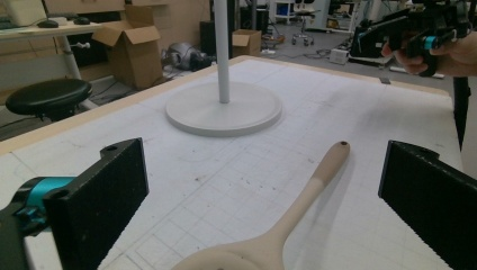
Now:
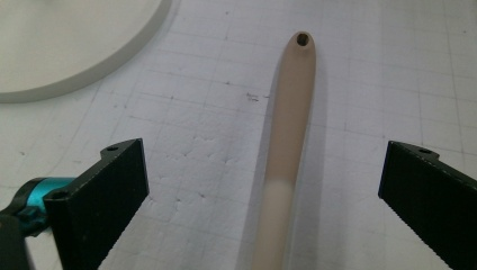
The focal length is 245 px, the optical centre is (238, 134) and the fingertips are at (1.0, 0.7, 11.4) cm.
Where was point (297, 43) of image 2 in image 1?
[340, 143]
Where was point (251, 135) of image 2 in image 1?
[306, 173]
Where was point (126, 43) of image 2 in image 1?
[254, 125]
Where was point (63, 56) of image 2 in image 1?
[224, 123]
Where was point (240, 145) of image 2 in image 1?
[299, 176]
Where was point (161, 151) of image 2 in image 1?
[258, 167]
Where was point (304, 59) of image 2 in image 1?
[342, 149]
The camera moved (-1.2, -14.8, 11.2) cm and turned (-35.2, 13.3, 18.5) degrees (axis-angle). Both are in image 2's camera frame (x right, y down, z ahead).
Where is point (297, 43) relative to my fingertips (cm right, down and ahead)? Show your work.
Match in image 1: (340, 143)
Lens distortion: small
With the camera's turn undone = (340, 143) rotated by (35.2, -13.3, -18.5) degrees = (262, -50)
Parallax in y = -50 - 43 = -93 px
Pixels from centre = -50 - 134 = -184 px
Depth = (focal length · move down - pixels from centre · move ahead) / parallax = (245 · (-14.8) - (-184) · 11.2) / (-93) = (-3626 - (-2060.8)) / (-93) = -1565.2 / (-93) = 16.8 cm
Right of the camera = (x - centre x) · depth / focal length = (297 - 238) · 16.8 / 245 = 4.0 cm
Down from the camera = (y - centre y) · depth / focal length = (43 - 134) · 16.8 / 245 = -6.2 cm
From the fingertips = (right, down, depth) - fingertips = (4.0, -6.2, 16.8) - (1.0, 0.7, 11.4) = (3.0, -6.9, 5.4) cm
If I closed now, would that point be between the fingertips? no
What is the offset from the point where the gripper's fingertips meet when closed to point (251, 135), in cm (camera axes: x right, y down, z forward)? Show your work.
Match in image 1: (306, 173)
Lens distortion: small
With the camera's turn undone = (306, 173) rotated by (35.2, -13.3, -18.5) degrees = (234, 0)
Parallax in y = 0 - 135 = -135 px
Pixels from centre = 0 - 134 = -134 px
Depth = (focal length · move down - pixels from centre · move ahead) / parallax = (245 · (-14.8) - (-134) · 11.2) / (-135) = (-3626 - (-1500.8)) / (-135) = -2125.2 / (-135) = 15.7 cm
Right of the camera = (x - centre x) · depth / focal length = (251 - 238) · 15.7 / 245 = 0.8 cm
Down from the camera = (y - centre y) · depth / focal length = (135 - 134) · 15.7 / 245 = 0.1 cm
From the fingertips = (right, down, depth) - fingertips = (0.8, 0.1, 15.7) - (1.0, 0.7, 11.4) = (-0.2, -0.6, 4.3) cm
If I closed now, would that point be between the fingertips? no
